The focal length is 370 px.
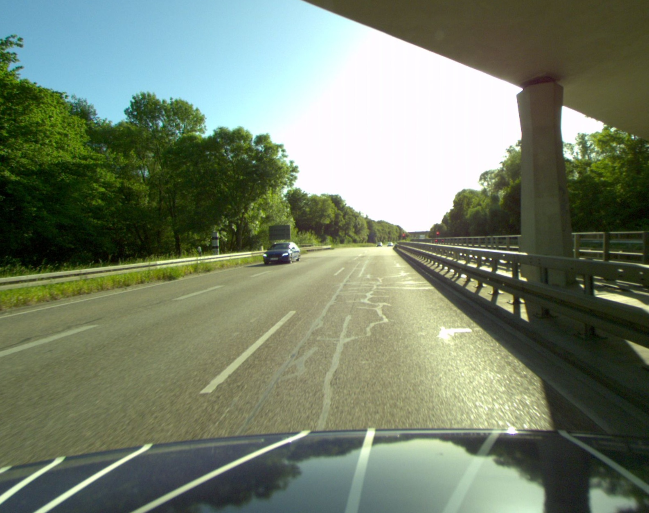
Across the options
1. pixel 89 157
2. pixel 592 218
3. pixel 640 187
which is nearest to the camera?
pixel 89 157

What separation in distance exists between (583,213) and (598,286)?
1503 inches

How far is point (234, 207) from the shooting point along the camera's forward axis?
32.2 m

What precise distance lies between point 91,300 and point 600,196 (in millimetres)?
39879

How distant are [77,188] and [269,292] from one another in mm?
17308

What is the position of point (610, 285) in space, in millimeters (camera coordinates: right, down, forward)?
(3191, 333, 3778)

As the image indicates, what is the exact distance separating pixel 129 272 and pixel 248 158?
2486cm

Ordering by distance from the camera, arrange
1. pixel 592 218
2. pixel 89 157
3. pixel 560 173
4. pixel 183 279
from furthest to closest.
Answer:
pixel 592 218 > pixel 89 157 > pixel 183 279 > pixel 560 173

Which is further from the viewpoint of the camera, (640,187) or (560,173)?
(640,187)

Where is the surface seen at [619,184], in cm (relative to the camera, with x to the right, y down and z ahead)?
(2652, -639, 3000)

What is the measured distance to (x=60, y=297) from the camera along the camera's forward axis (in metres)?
11.6

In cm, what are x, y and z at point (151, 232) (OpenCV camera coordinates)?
(-2430, -352, 5711)

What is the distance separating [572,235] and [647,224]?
27.7m

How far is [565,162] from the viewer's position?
8.25 m

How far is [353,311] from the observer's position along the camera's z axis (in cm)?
855

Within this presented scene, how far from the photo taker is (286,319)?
8.02 m

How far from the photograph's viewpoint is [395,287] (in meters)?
12.0

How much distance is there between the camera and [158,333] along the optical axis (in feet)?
24.3

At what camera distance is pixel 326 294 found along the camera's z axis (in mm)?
11259

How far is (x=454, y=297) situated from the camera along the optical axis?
9.63m

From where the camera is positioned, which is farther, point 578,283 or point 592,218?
point 592,218

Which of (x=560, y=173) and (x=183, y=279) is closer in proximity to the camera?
(x=560, y=173)

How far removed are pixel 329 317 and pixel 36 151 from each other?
70.9 feet
